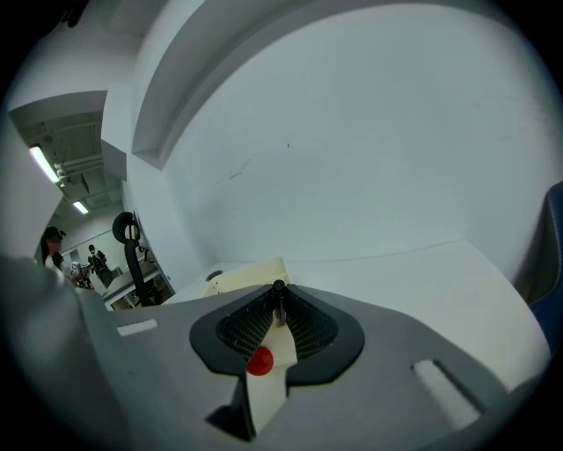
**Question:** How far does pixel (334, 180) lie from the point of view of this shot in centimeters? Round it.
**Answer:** 25

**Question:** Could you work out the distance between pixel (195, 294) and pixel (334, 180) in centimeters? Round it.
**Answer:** 50

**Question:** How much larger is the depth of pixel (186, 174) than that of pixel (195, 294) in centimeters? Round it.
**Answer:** 15

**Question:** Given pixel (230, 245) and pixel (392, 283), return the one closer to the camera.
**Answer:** pixel (392, 283)

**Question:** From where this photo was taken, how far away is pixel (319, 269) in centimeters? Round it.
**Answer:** 30

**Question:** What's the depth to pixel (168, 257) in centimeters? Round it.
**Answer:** 59

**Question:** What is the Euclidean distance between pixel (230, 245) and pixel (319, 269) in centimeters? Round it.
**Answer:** 34

